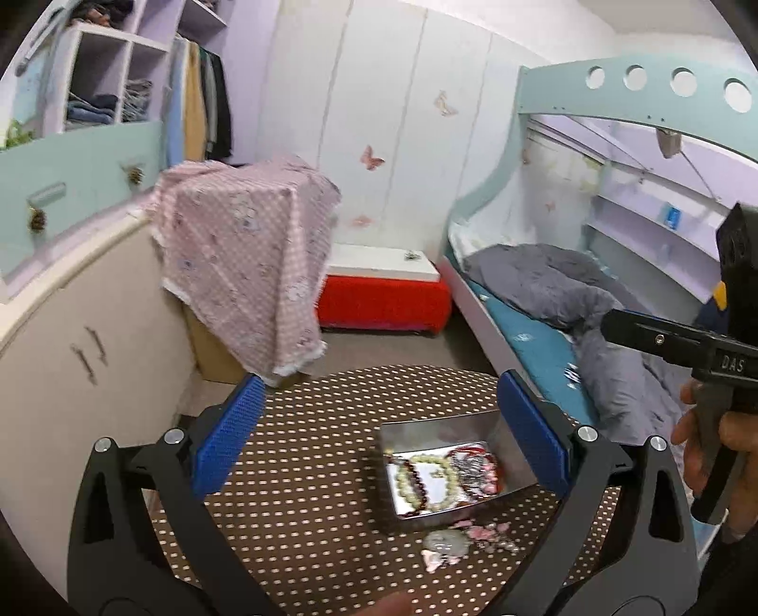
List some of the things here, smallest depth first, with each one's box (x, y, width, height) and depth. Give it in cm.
- metal box: [378, 410, 158, 122]; 28.3 cm
- hanging clothes: [184, 41, 23, 120]; 77.4 cm
- pink checkered cloth: [146, 157, 194, 227]; 81.8 cm
- hanging clothes: [200, 47, 17, 111]; 83.3 cm
- cardboard box: [183, 305, 63, 79]; 103.0 cm
- hanging clothes: [208, 52, 25, 108]; 106.9 cm
- gray blanket: [464, 245, 225, 199]; 133.4 cm
- red storage bench: [317, 245, 134, 89]; 139.3 cm

